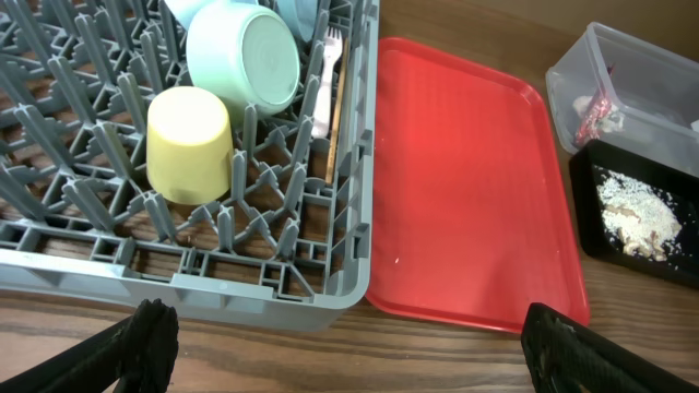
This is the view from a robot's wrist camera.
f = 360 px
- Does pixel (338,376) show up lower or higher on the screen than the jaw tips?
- In the 2D image, pixel (338,376) appears lower than the jaw tips.
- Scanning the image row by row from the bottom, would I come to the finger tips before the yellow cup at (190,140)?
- Yes.
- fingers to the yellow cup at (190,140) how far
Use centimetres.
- That's about 21.3 cm.
